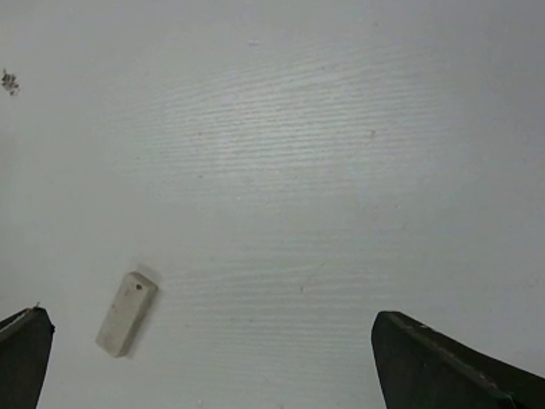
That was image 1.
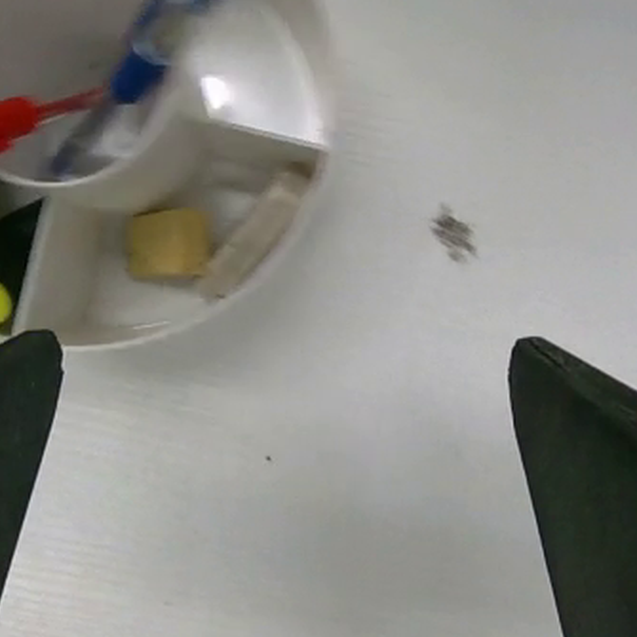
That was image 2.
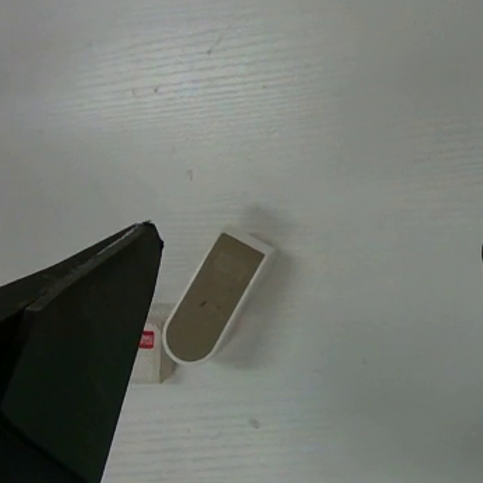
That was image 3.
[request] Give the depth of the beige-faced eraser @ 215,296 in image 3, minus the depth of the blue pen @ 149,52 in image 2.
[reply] 64 millimeters
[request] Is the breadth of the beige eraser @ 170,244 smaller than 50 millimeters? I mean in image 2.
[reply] yes
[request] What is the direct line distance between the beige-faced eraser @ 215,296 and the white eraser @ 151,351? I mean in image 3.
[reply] 51 millimeters
